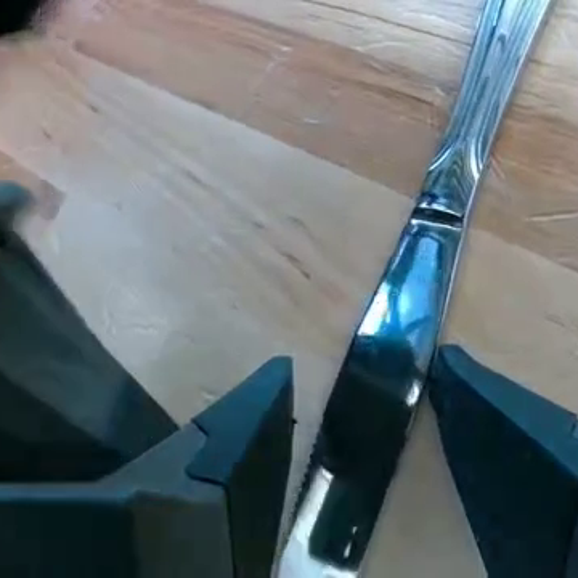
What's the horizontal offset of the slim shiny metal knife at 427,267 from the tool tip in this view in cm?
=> 1.1 centimeters right
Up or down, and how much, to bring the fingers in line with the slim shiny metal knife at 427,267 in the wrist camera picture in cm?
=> 2.3 centimeters up
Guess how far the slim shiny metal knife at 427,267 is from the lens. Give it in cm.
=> Approx. 10.5 centimeters
